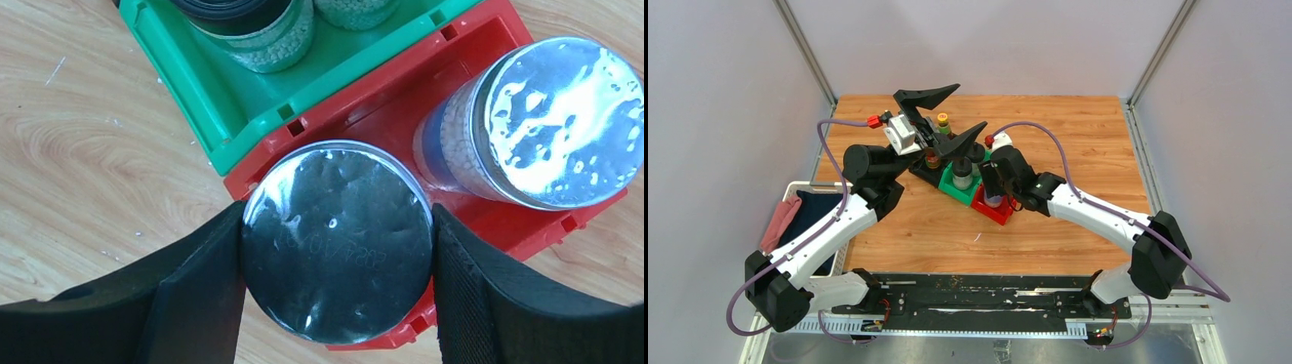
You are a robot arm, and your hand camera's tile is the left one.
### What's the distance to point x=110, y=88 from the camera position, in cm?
About 30.4 cm.

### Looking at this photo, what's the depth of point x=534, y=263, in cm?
It's roughly 28.5 cm from the lens.

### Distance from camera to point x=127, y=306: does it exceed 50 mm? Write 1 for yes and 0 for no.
1

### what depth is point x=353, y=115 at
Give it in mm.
Point x=353, y=115 sits about 239 mm away.

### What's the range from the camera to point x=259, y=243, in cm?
12.6 cm, roughly.

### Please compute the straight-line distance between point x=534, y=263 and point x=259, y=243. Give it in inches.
I'd say 9.0 in.

